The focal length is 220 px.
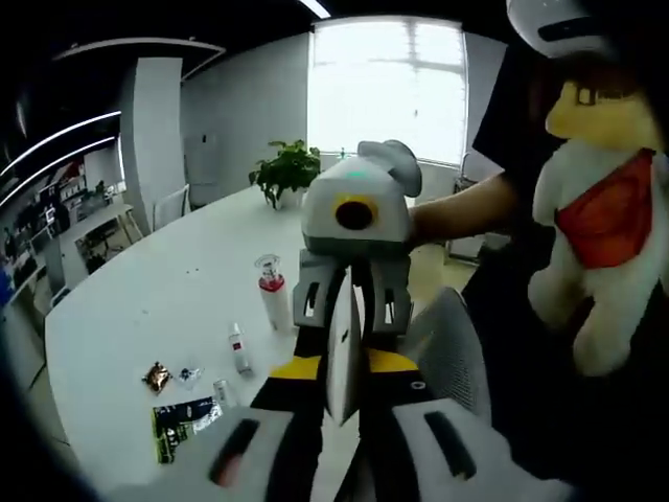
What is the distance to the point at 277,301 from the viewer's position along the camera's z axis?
1.207 feet

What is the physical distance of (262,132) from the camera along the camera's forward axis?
7.917ft

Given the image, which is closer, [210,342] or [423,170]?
[210,342]

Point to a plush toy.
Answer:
(601,209)

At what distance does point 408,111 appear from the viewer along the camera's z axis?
193.8 centimetres

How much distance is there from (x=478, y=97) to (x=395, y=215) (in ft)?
8.296

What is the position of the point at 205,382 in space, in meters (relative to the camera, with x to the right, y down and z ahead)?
(-0.243, 0.239, 0.294)

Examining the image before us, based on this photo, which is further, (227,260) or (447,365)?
(227,260)

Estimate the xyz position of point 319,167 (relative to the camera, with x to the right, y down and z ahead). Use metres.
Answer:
(-0.097, -0.410, 1.036)

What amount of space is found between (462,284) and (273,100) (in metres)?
2.957

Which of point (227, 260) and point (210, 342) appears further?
point (227, 260)

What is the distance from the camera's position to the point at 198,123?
2.528 metres

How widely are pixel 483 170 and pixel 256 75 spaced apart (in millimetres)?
2983

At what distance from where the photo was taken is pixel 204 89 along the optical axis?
2.255m

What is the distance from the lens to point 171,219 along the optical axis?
111.4cm

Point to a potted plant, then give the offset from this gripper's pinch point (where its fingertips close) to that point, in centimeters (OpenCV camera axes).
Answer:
[284, 167], offset (-24.5, -43.1, 81.7)

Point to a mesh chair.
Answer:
[444, 350]

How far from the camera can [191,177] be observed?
2986mm

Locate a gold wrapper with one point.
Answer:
[157,377]

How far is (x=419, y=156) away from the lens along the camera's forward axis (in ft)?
7.004

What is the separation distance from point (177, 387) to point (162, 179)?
2.862 m

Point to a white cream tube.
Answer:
(343, 350)

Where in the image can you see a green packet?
(183,423)
